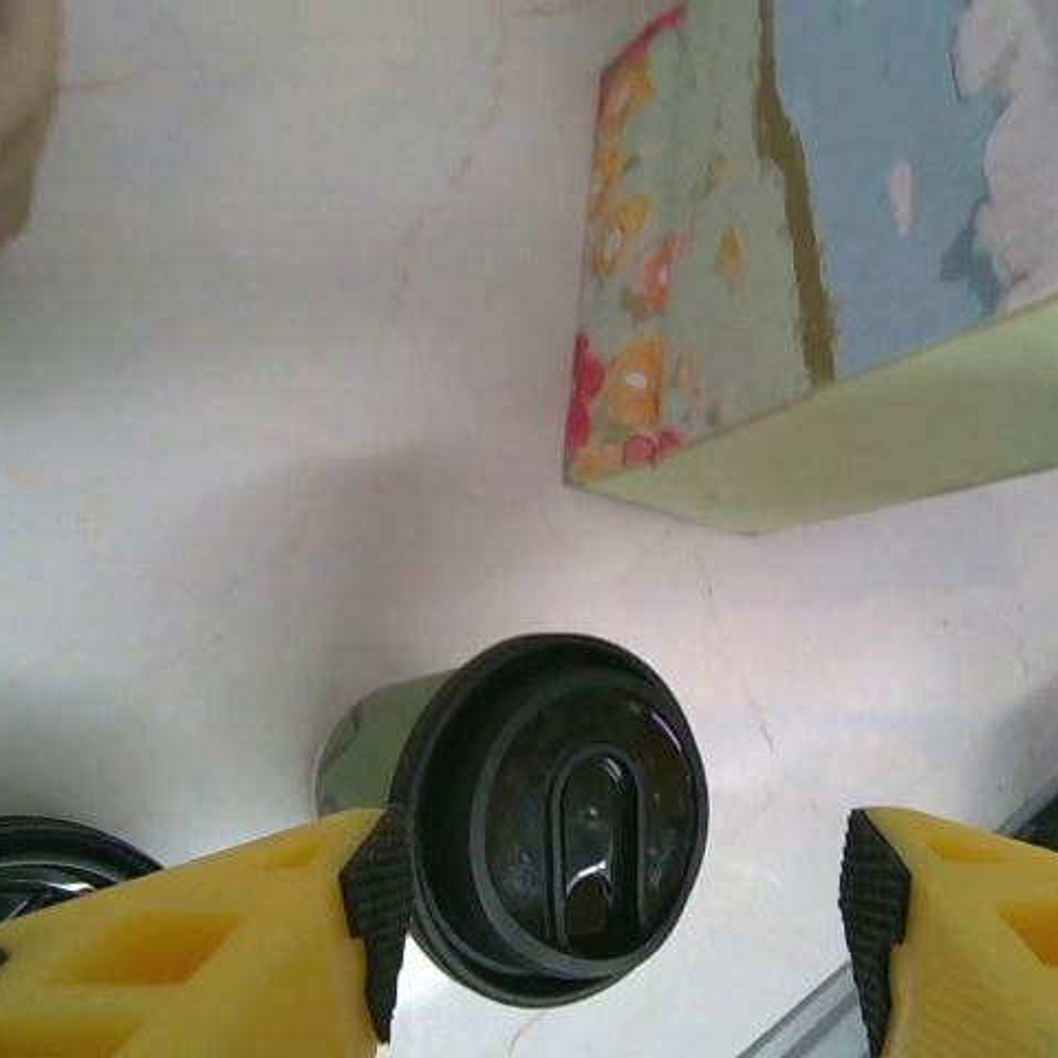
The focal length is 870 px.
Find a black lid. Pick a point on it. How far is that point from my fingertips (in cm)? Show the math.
Where the fingertips would meet: pixel (624, 850), depth ≈ 9.4 cm
Black lid: pixel (552, 781), depth ≈ 20.0 cm
Ahead = object depth − fingertip depth = 20.0 − 9.4 = 10.6 cm
Right of the fingertips ≈ -1.5 cm
Down from the fingertips ≈ 2.4 cm
Distance = √(ahead² + right² + down²) = √(10.6² + (-1.5)² + 2.4²) = 11.0 cm
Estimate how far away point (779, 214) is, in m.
0.27
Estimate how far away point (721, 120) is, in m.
0.31
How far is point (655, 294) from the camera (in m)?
0.33
